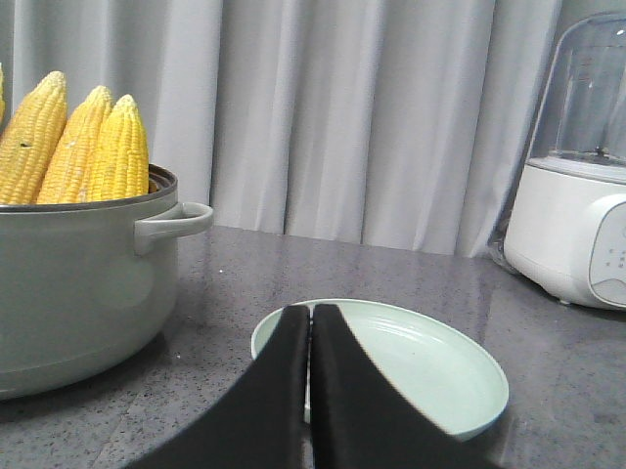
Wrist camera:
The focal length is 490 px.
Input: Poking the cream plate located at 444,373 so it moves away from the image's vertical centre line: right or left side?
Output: left
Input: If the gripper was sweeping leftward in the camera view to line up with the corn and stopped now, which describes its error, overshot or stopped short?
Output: stopped short
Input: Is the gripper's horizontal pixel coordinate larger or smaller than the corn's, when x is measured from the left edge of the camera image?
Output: larger
